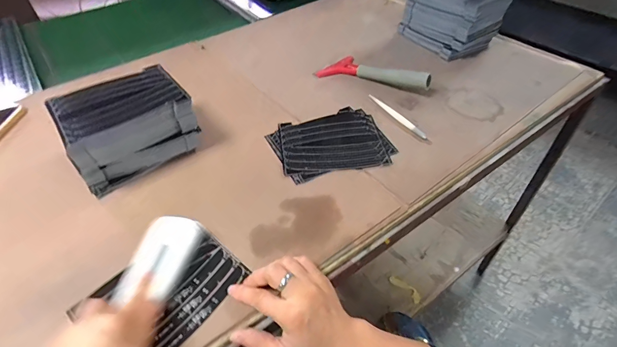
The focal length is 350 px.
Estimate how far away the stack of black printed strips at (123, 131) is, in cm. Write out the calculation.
Edges: (65, 152), (190, 98)
Physical span: about 20.0 cm
Span in pixels = sqrt((190 - 65)^2 + (152 - 98)^2) = 136 px
Depth = focal length * physical span / span in pixels = 350 * 20.0 / 136 = 51.5 cm
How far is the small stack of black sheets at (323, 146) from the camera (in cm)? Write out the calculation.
Edges: (275, 155), (382, 133)
Physical span: about 17.2 cm
Span in pixels = sqrt((382 - 275)^2 + (155 - 133)^2) = 109 px
Depth = focal length * physical span / span in pixels = 350 * 17.2 / 109 = 55.2 cm
